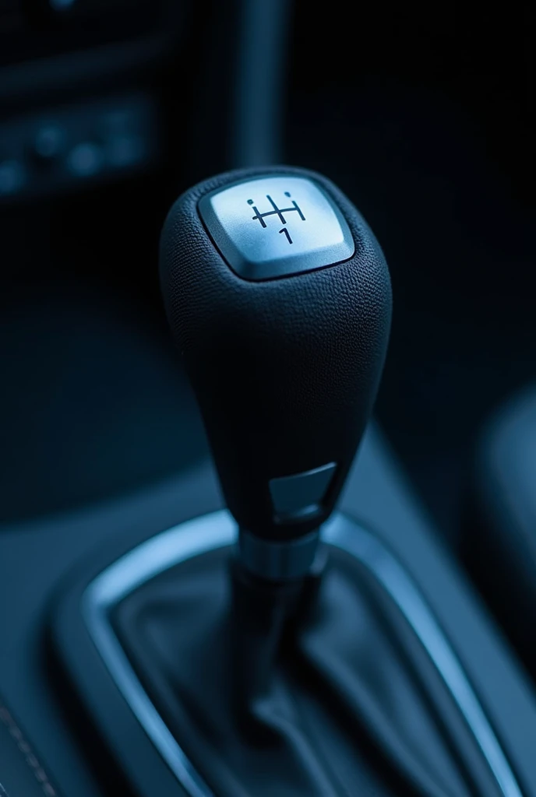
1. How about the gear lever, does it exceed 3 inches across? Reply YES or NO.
NO.
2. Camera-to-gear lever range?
15.0 inches.
